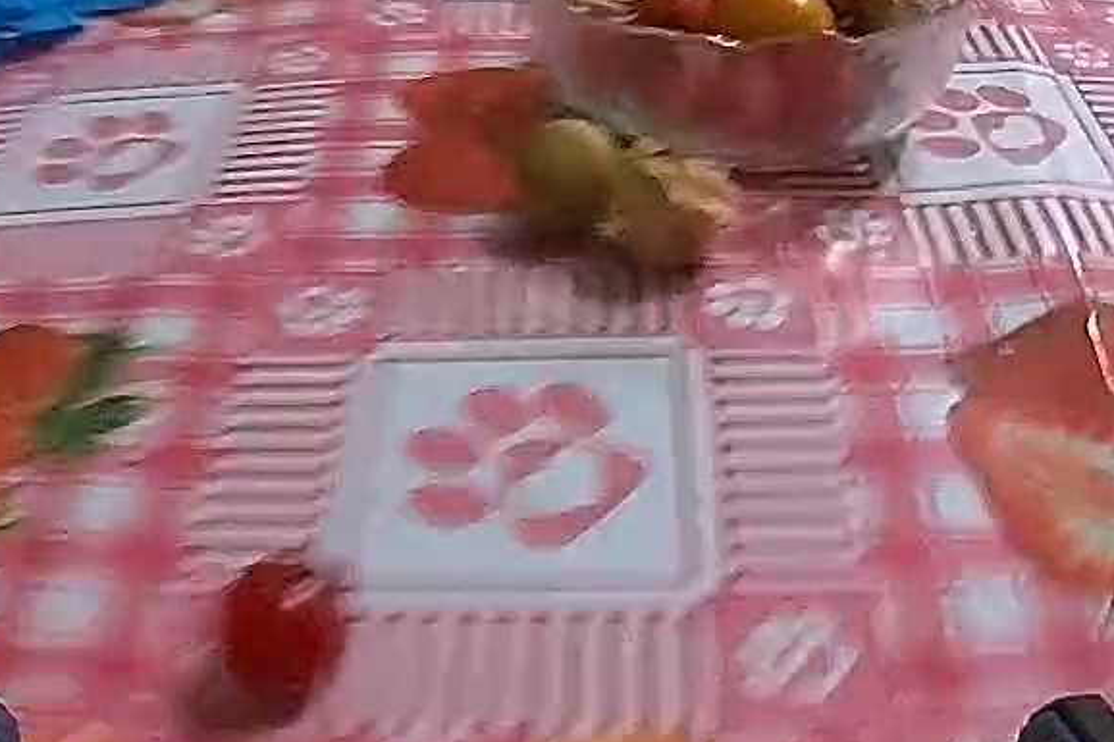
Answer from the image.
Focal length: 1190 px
What is the depth value of the cherry tomato seen at (280, 617)? (Unit: inches) Roughly is fine. Return JSON. Answer: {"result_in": 8}
